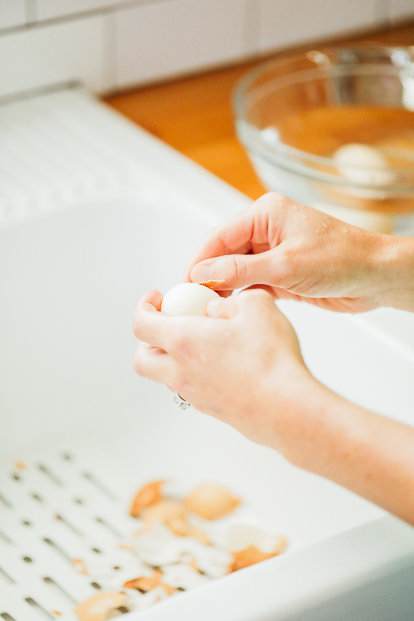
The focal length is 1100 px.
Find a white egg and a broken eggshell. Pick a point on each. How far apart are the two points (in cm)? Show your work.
White egg: pixel (363, 165), depth: about 95.5 cm
Broken eggshell: pixel (252, 539), depth: about 82.5 cm
Gap across the image: about 31.5 cm
Depth gap = 95.5 - 82.5 = 13.0 cm
Total distance = sqrt(gap across the image^2 + depth gap^2) = sqrt(31.5^2 + 13.0^2) = 34.1 cm
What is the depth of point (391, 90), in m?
1.064
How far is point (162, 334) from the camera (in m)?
0.601
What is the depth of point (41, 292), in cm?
90.8
